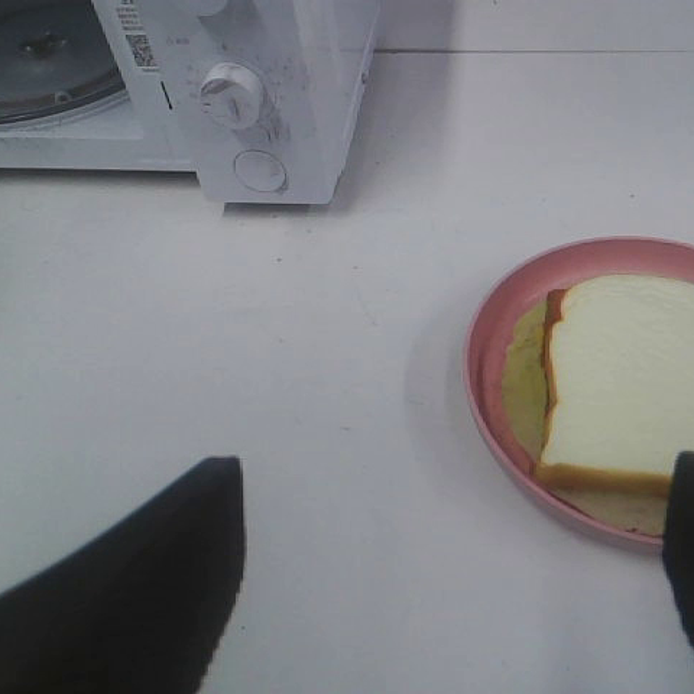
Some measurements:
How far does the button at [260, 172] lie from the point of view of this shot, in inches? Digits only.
19.9

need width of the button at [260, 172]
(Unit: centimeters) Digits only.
3.5

